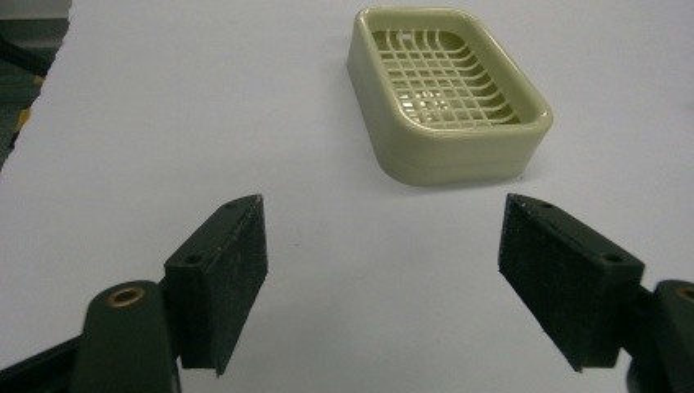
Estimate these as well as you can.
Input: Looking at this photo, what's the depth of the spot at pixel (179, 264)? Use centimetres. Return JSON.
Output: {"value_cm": 6.6}
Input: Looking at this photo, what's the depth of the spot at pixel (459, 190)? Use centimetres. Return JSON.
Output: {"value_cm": 18.2}
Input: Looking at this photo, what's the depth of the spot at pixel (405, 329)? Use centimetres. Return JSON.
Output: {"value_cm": 13.7}
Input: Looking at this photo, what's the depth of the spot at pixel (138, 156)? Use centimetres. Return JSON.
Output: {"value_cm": 17.5}
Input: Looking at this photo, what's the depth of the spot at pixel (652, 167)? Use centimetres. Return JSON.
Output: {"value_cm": 20.7}
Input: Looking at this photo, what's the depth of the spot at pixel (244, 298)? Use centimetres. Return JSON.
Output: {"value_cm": 8.4}
